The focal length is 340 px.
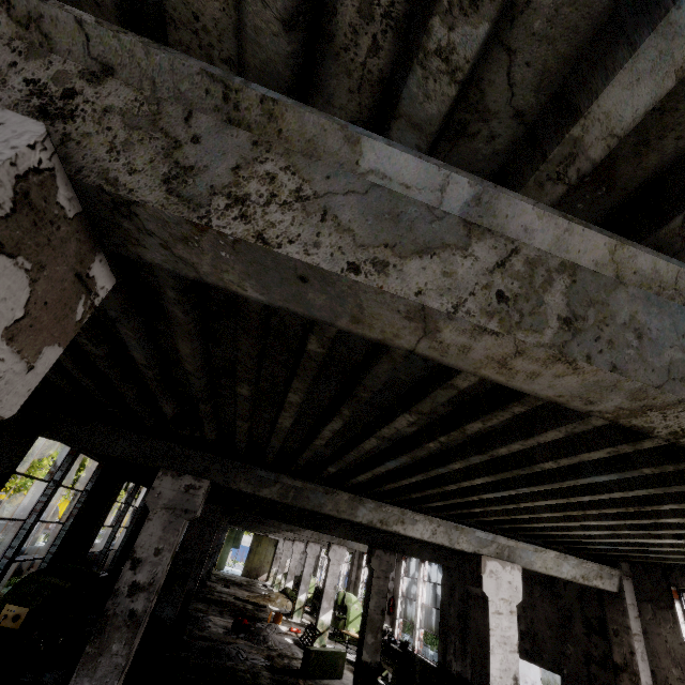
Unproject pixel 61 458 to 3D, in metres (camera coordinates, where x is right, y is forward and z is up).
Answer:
(-6.47, 7.89, -2.68)

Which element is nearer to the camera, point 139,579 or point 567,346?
point 567,346

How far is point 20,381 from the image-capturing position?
0.94m

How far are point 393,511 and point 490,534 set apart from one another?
200 cm

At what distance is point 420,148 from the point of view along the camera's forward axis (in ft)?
3.91

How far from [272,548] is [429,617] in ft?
54.8

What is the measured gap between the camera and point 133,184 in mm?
918

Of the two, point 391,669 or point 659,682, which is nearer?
point 659,682

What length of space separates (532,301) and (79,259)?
1378 mm

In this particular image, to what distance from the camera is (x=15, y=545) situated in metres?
7.00

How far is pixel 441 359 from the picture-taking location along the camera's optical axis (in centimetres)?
123

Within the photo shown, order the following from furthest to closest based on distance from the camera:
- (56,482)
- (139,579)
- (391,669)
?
1. (391,669)
2. (56,482)
3. (139,579)

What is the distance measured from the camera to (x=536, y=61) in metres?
1.06

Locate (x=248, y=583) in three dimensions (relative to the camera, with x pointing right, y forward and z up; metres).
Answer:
(-8.30, 30.34, -21.38)

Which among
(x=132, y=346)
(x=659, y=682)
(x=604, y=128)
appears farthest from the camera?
(x=659, y=682)

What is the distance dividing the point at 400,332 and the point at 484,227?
0.42 meters

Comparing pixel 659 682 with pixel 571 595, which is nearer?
pixel 659 682

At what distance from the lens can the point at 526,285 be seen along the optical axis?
1.08 meters

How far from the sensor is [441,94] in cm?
105

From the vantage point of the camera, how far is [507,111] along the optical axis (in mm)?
1188

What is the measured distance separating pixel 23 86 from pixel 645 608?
10532 millimetres

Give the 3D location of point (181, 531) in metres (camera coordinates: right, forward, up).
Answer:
(-2.61, 5.54, -3.06)

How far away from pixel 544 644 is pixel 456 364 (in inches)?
436
